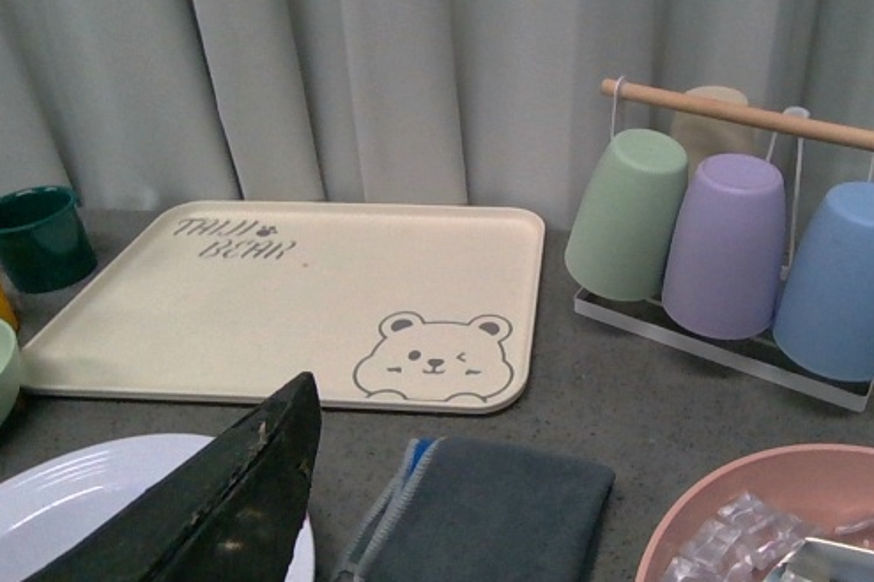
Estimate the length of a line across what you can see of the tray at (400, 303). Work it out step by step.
Real span ≈ 39.3 cm
Edge pixels: (79, 292), (535, 312)
Span in pixels = √((535 − 79)² + (312 − 292)²) = 456 px
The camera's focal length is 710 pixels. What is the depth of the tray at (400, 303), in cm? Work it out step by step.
Distance = focal length × real span / span in pixels = 710 × 39.3 / 456 = 61.2 cm
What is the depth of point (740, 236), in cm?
42.9
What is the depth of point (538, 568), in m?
0.362
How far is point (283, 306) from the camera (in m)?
0.588
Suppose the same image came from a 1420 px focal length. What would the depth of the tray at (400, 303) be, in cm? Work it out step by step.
Distance = focal length × real span / span in pixels = 1420 × 39.3 / 456 = 122.4 cm
